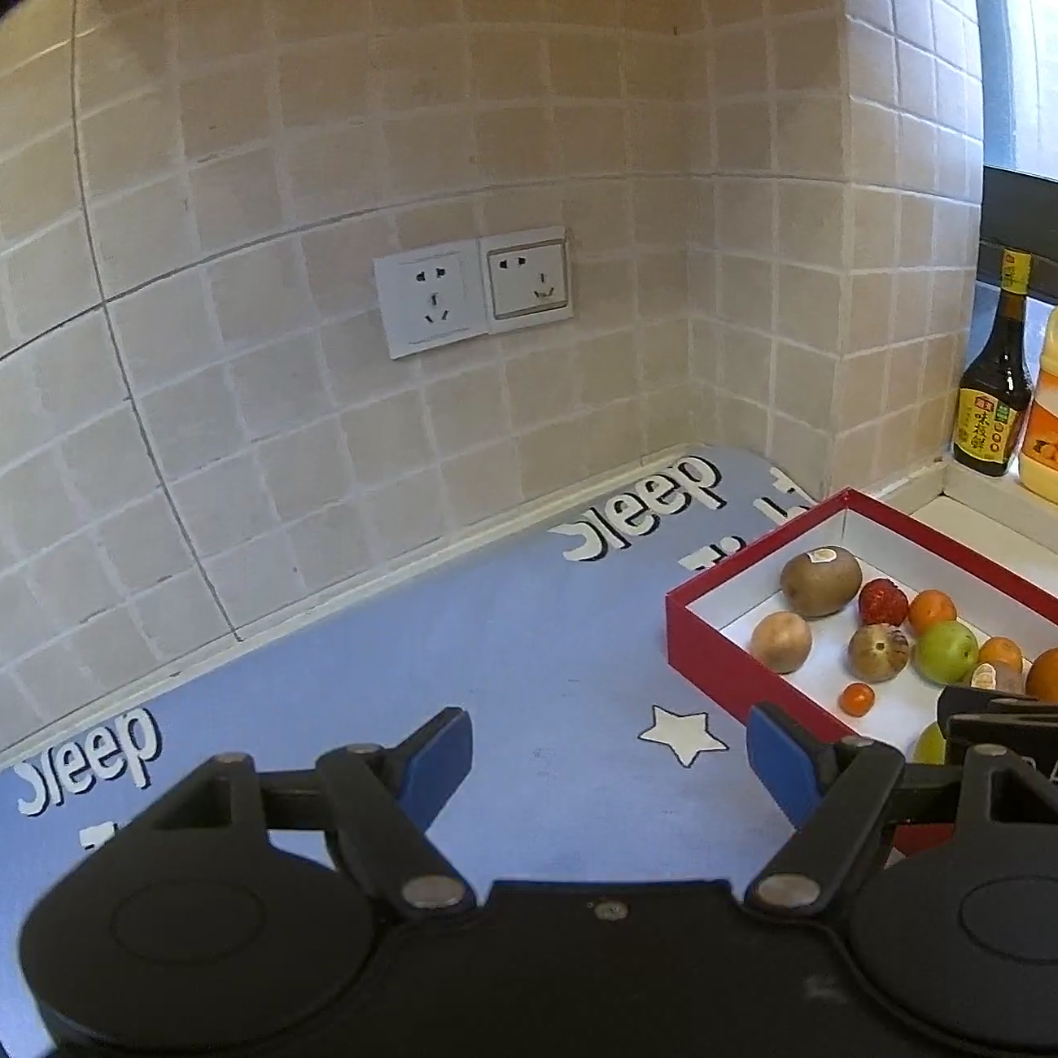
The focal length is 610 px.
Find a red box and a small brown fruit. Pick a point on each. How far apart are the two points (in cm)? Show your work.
Red box: at (1003, 592), depth ≈ 41.6 cm
Small brown fruit: at (780, 640), depth ≈ 42.1 cm
Difference across the image ≈ 19.6 cm
Depth difference = 42.1 - 41.6 = 0.5 cm
Straight-line distance = √(difference across the image² + depth difference²) = √(19.6² + 0.5²) = 19.6 cm
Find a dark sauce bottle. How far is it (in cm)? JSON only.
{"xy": [994, 383], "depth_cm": 57.1}
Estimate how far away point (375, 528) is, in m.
0.51
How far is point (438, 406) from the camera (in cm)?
49.0
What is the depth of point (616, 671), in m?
0.46
